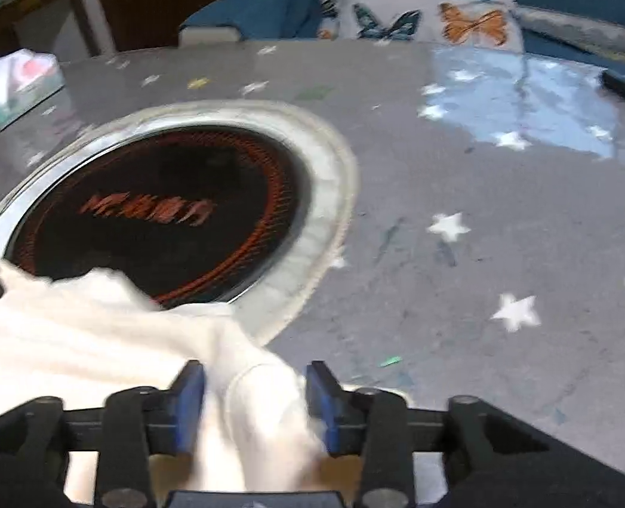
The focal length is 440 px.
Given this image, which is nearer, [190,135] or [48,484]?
[48,484]

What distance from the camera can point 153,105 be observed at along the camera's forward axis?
42.2cm

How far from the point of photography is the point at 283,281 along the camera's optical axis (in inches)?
9.34

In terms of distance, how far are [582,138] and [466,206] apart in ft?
0.52

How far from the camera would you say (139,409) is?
0.08 m

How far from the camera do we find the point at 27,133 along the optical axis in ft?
1.42

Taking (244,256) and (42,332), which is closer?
(42,332)

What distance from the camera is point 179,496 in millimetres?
55

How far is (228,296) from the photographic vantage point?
0.770 ft

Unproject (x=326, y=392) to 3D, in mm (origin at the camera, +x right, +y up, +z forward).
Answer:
(4, -33, 104)

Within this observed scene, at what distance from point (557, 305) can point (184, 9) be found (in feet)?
7.96

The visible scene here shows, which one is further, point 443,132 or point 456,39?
point 456,39

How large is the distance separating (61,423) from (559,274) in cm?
23.6

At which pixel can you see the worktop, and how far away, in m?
[522, 243], 0.236 m

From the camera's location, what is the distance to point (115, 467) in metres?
0.06

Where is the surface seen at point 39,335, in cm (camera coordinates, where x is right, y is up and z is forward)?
(-12.8, -3.9, 17.8)

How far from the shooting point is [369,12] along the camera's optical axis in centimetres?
126.0

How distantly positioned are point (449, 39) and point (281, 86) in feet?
3.38
